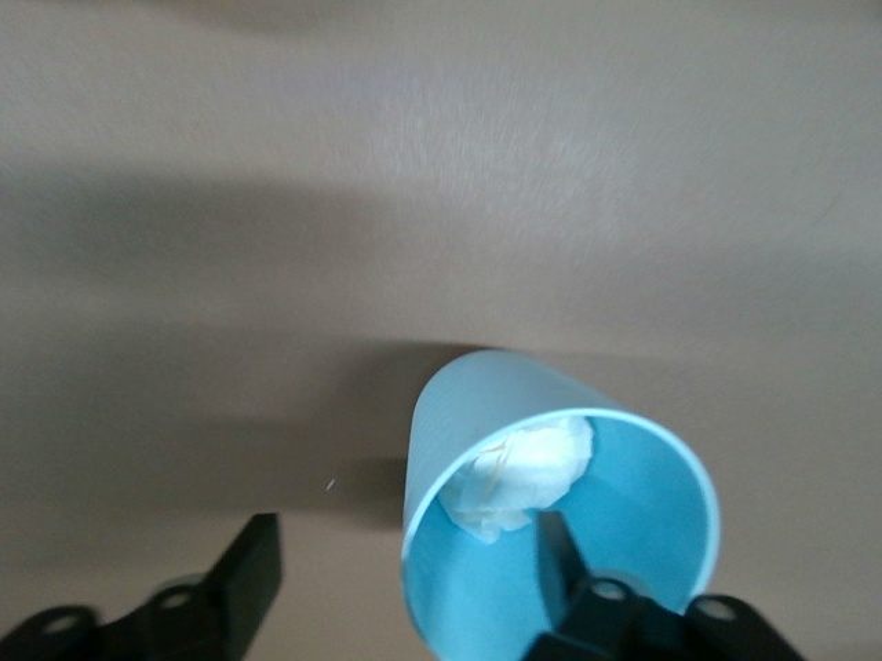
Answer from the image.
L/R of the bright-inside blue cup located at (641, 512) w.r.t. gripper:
right
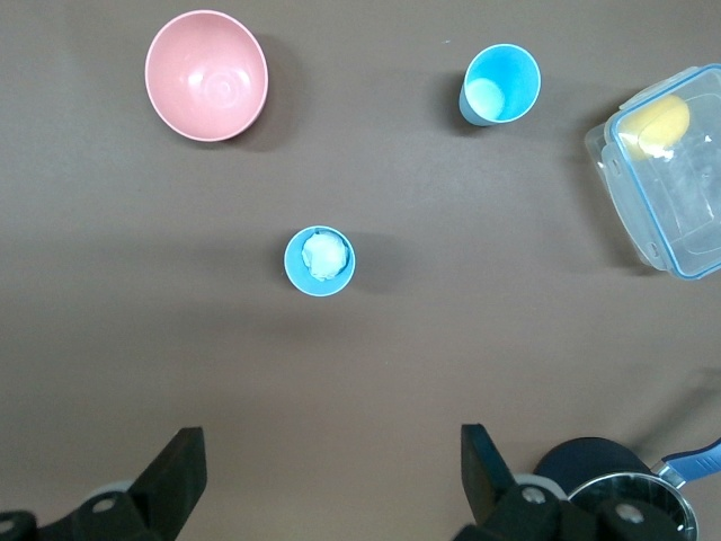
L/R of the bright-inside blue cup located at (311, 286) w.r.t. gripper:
left
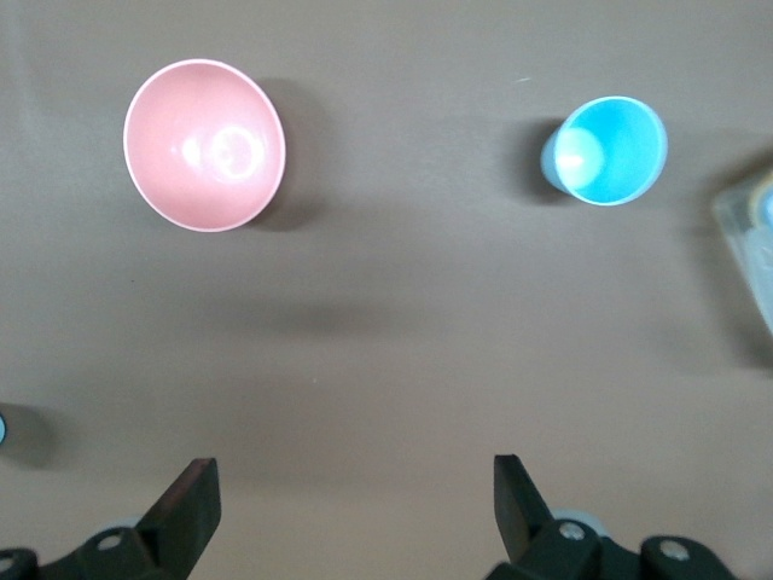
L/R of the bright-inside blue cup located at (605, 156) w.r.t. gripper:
right
